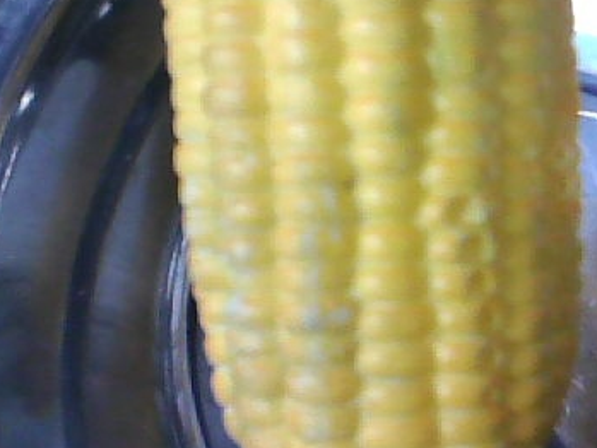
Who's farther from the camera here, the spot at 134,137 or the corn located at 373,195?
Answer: The spot at 134,137.
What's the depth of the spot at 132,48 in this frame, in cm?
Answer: About 21.3 centimetres.
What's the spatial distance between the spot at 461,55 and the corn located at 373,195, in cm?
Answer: About 1.5 centimetres.
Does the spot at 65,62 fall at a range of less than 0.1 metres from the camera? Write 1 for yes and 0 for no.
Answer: 0
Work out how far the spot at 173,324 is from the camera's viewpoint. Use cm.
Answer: About 23.6 centimetres.
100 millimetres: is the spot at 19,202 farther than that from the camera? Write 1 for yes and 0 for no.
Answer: 1
